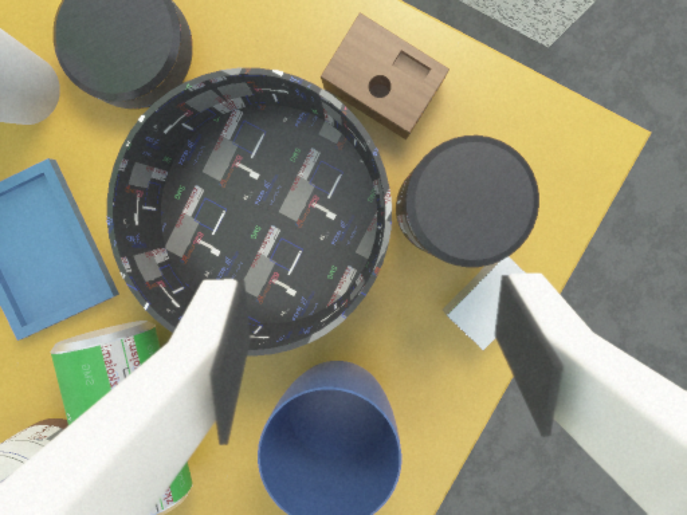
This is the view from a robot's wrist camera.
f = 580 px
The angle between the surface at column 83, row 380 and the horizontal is 5 degrees.
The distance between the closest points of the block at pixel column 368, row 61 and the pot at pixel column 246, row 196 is 13 millimeters.
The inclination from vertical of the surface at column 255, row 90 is 3 degrees.
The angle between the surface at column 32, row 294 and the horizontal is 0 degrees.
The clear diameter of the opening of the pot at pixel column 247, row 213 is 161 millimeters.
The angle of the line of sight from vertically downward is 4 degrees.
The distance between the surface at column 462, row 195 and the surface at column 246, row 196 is 177 millimeters.
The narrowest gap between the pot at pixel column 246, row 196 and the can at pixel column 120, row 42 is 25 millimeters.
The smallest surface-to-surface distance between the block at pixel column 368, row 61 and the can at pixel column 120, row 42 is 94 millimeters.
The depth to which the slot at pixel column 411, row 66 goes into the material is 6 millimeters.
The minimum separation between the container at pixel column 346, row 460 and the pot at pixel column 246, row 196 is 22 millimeters.
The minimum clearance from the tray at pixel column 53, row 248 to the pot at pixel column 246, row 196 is 42 millimeters.
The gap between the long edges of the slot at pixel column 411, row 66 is 11 millimeters.
